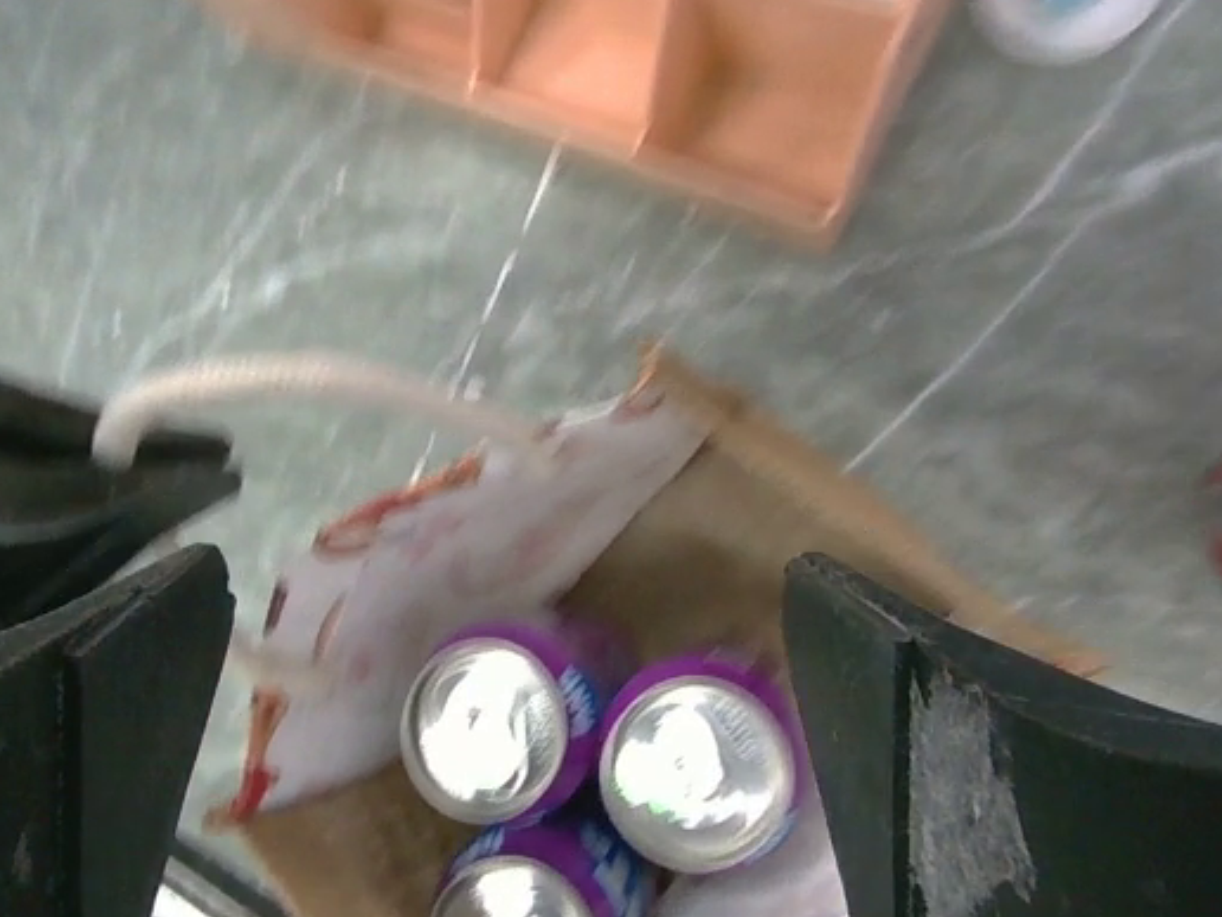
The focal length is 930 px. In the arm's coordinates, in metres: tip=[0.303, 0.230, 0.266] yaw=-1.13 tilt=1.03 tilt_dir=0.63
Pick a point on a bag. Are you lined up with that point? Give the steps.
Bag: at (652, 515)
Where the gripper would land, going straight down: (715, 562)
Error right in the picture ≈ -0.026 m
Error up in the picture ≈ 0.019 m
Picture right, in the arm's axes = (cos(yaw), sin(yaw)) = (cos(-1.13), sin(-1.13)) = (0.427, -0.904)
Picture up, in the arm's axes = (-sin(yaw), cos(yaw)) = (0.904, 0.427)
Move = error right × picture right + error up × picture up = -0.026 × (0.427, -0.904) + 0.019 × (0.904, 0.427) = (0.006, 0.032) m
Goal = tip + move = (0.303, 0.230) + (0.006, 0.032) = (0.309, 0.262) m
Distance to move = √(0.006² + 0.032²) = 0.033 m
Lined up (within 0.02 m)? 0.033 ≥ 0.02, so no
